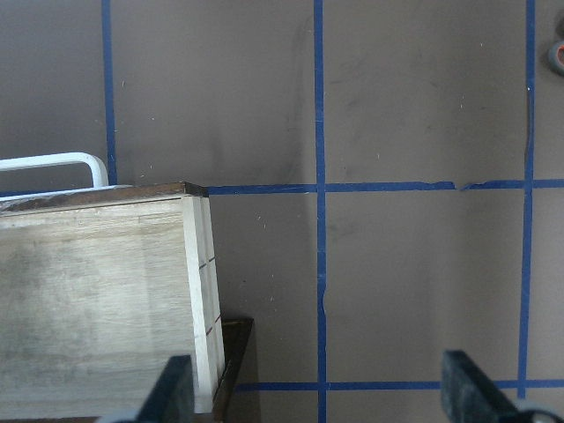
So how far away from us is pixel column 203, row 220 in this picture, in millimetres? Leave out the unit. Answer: 336
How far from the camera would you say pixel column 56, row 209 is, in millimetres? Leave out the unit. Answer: 304
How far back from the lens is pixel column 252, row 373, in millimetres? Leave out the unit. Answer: 488
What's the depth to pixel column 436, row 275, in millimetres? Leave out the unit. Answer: 475
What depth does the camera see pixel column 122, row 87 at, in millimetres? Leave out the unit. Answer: 467
